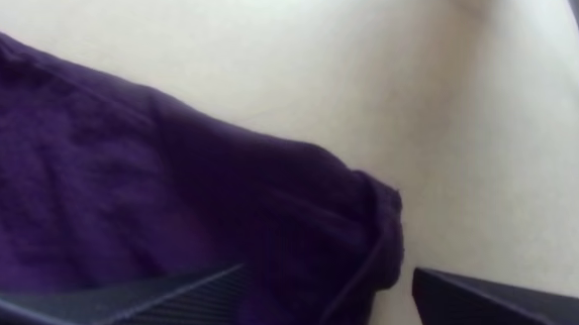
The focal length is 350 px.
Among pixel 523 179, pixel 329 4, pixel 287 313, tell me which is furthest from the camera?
pixel 329 4

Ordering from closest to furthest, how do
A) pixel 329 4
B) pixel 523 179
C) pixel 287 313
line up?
pixel 287 313
pixel 523 179
pixel 329 4

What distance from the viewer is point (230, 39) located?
17.0 centimetres

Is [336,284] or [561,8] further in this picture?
[561,8]

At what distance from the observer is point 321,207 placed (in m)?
0.127

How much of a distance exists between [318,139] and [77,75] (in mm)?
131

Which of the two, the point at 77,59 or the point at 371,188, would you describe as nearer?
the point at 371,188

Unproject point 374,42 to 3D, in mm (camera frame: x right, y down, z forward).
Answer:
(42, -61, 166)

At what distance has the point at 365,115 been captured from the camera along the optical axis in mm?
156

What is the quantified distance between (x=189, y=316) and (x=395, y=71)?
141mm

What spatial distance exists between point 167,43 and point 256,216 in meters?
0.108

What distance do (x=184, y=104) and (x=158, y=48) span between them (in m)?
0.049

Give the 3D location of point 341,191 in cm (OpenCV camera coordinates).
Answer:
(1.9, 1.1, 12.7)

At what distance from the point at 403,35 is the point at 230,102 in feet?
0.310

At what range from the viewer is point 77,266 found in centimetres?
12.9

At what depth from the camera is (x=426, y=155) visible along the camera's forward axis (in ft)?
0.490

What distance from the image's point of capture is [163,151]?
0.465 ft

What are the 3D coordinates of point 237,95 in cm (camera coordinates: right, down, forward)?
(-2.4, -3.2, 16.1)

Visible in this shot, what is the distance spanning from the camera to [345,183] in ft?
0.419

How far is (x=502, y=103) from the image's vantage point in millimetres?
155

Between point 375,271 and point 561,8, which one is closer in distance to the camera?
point 375,271

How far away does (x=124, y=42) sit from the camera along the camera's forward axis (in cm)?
17.4

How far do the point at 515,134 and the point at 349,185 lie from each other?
0.322 feet
